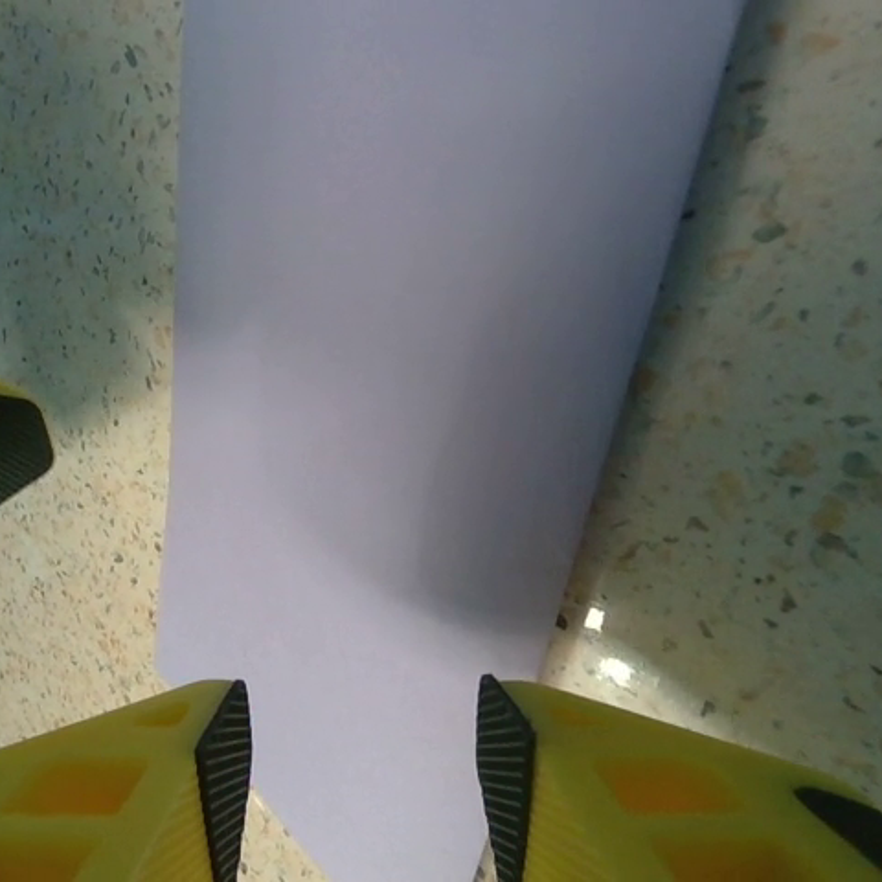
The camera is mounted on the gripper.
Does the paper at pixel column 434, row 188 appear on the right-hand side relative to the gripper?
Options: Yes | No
Yes
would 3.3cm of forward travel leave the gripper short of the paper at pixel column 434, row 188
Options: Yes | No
Yes
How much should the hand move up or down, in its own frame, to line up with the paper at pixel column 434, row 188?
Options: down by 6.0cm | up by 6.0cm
up by 6.0cm
